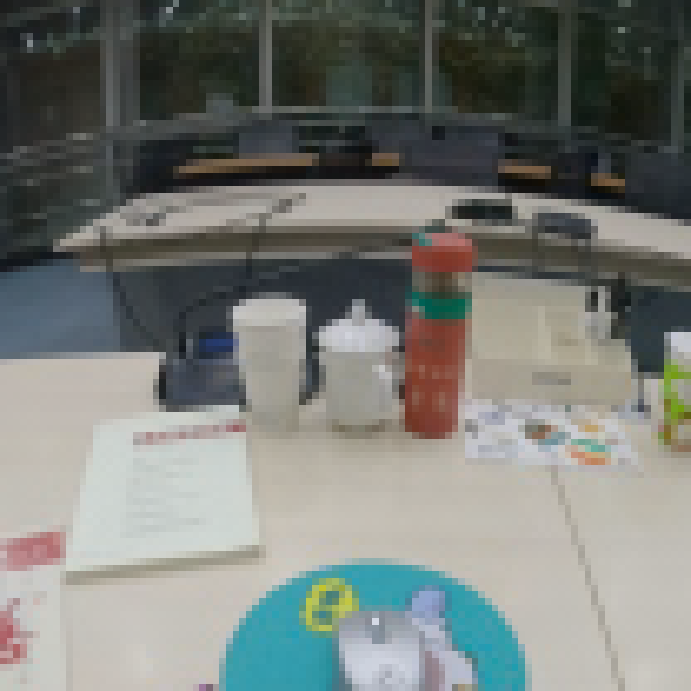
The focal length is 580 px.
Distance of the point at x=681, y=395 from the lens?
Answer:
approximately 2.0 ft
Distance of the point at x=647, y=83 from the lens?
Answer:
approximately 15.5 ft
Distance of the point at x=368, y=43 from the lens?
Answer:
approximately 15.2 ft
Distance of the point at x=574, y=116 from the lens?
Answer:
approximately 16.2 ft
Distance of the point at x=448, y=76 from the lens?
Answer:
approximately 15.7 ft
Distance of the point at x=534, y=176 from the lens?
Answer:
approximately 11.2 ft
